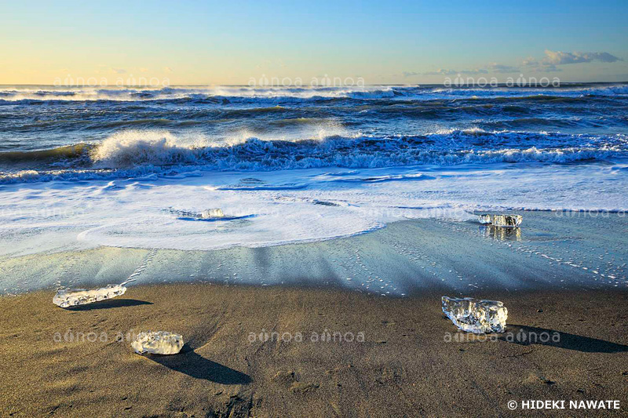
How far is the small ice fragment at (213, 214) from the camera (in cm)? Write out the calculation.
Opposite edges: (200, 214), (223, 213)
Actual span ≈ 31.4 cm
Span in the image = √((223 - 200)² + (214 - 213)²) = 23 px
Focal length ≈ 420 px
Depth = focal length × actual span / span in the image = 420 × 31.4 / 23 = 573.4 cm
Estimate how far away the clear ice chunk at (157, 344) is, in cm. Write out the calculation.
Opposite edges: (130, 343), (184, 343)
Actual span ≈ 29.6 cm
Span in the image = 184 - 130 = 54 px
Depth = focal length × actual span / span in the image = 420 × 29.6 / 54 = 230.2 cm
